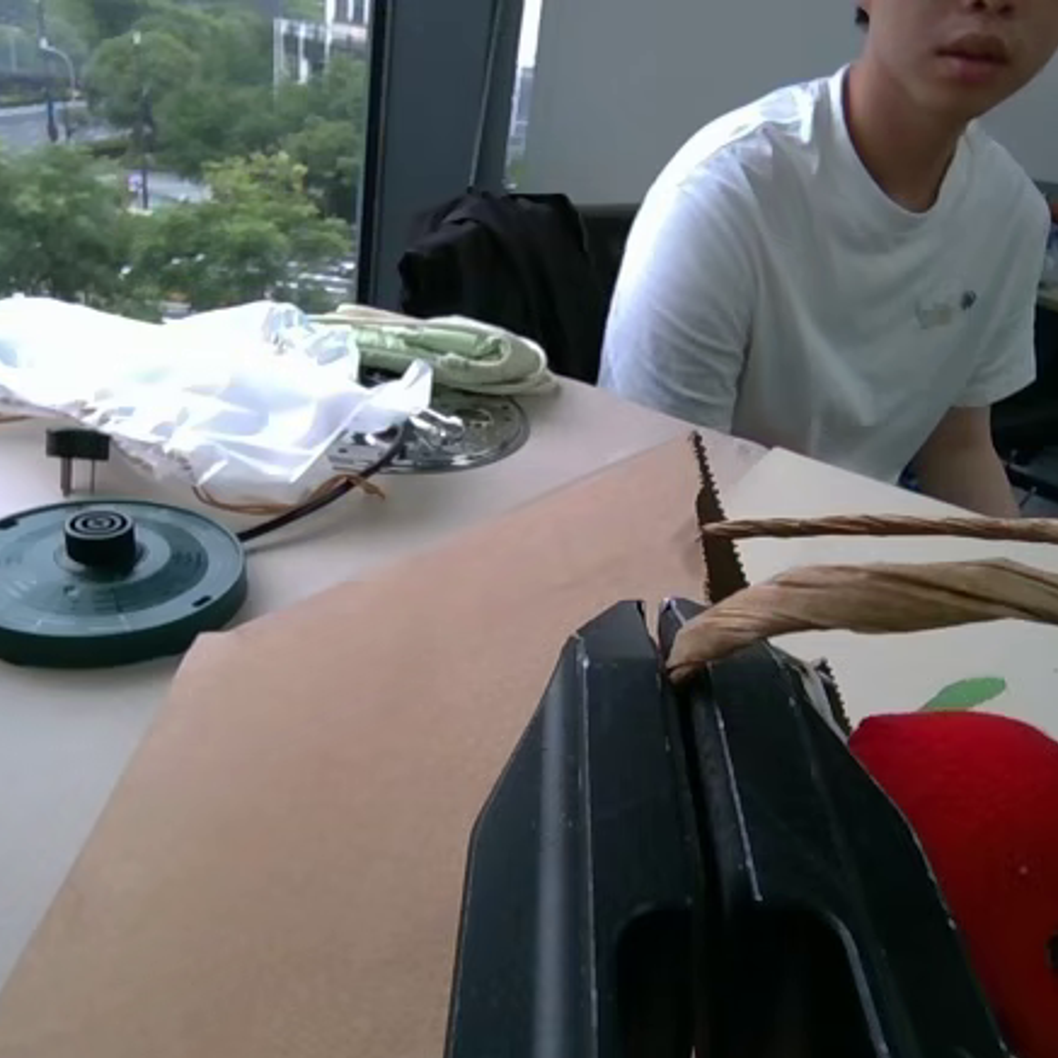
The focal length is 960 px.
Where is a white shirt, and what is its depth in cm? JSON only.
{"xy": [872, 240], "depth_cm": 83.7}
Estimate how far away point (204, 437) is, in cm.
50.5
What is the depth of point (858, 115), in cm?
80.9
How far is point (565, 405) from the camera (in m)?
0.779
